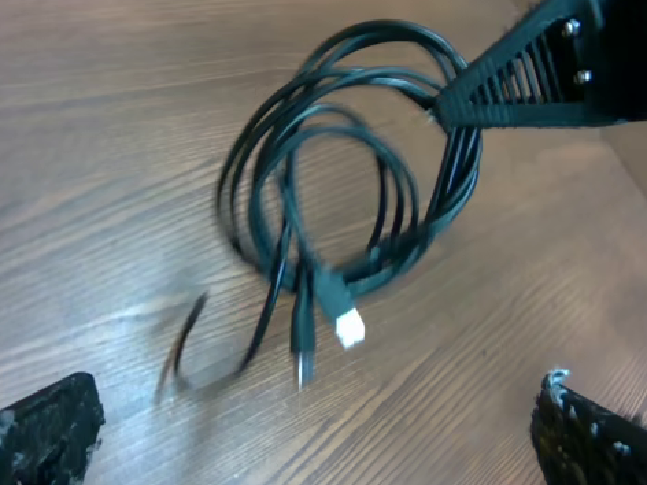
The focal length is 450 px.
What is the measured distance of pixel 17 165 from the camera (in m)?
0.38

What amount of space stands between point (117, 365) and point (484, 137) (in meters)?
0.59

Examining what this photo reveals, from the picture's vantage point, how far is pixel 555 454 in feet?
0.28

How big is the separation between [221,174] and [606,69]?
1.167 feet

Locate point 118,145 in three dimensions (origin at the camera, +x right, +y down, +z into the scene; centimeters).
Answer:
(-19.7, -9.3, 42.5)

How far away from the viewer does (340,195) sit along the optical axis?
520 millimetres

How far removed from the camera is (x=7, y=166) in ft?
1.23

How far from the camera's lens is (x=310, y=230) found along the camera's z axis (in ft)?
1.58

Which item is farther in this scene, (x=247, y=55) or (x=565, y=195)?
(x=565, y=195)

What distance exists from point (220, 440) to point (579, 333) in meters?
0.50

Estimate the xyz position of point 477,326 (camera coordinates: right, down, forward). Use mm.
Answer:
(184, 101, 532)

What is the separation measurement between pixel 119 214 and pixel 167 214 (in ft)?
0.14

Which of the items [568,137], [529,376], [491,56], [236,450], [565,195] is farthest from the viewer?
[568,137]

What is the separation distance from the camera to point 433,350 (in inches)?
19.34

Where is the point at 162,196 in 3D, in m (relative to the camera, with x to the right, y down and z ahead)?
(-0.154, -0.044, 0.425)

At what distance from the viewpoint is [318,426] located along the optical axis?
15.86 inches

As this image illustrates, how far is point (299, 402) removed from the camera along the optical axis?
0.40 m

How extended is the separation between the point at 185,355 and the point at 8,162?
22.4cm

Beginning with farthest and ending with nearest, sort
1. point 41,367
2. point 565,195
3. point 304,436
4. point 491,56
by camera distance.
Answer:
point 565,195 > point 304,436 > point 41,367 > point 491,56

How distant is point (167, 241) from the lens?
0.41 metres

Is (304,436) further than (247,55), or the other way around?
(247,55)

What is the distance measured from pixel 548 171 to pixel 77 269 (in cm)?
69.6

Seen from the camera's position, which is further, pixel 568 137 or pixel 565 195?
pixel 568 137
